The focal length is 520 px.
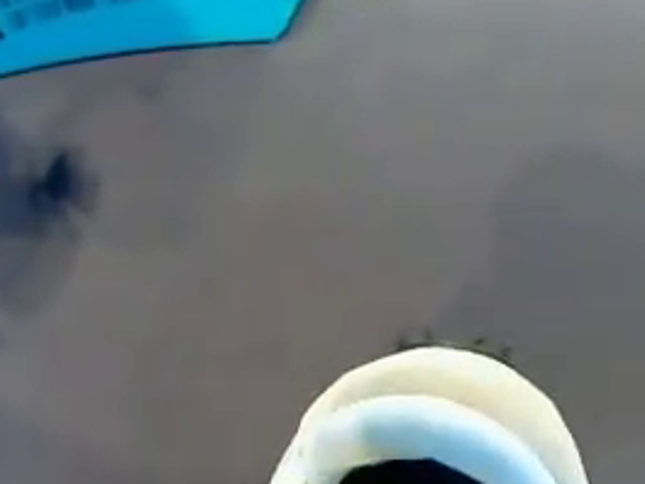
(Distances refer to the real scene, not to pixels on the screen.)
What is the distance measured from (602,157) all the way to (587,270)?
62mm

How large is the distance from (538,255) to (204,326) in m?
0.149

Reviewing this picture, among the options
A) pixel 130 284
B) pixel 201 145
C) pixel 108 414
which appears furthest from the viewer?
pixel 201 145

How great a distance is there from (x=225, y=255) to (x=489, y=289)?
119 millimetres

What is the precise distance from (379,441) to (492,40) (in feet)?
0.819

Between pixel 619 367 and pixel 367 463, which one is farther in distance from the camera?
pixel 619 367

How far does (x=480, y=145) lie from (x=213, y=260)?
0.136 m

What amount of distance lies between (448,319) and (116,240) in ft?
0.569

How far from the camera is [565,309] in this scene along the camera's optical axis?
0.626 ft

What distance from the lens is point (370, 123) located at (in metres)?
0.255

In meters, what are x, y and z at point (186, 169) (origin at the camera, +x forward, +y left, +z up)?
(0.267, 0.073, 0.039)

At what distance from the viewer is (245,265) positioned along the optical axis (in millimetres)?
232

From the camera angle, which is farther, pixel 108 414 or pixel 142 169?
pixel 142 169

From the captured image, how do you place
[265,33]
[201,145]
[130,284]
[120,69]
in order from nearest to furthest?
1. [130,284]
2. [201,145]
3. [265,33]
4. [120,69]

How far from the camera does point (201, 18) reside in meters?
0.295

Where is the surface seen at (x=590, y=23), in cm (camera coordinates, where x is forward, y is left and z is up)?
(26.4, -15.5, 14.0)

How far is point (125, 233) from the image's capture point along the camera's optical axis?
258 millimetres

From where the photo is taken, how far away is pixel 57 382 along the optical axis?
229mm

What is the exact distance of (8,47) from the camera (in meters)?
0.344

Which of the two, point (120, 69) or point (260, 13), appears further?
point (120, 69)

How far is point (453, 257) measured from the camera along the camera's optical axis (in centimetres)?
21.2

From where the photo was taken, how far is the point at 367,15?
29.7cm

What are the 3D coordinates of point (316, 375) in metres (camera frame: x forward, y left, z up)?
(0.201, 0.003, -0.053)
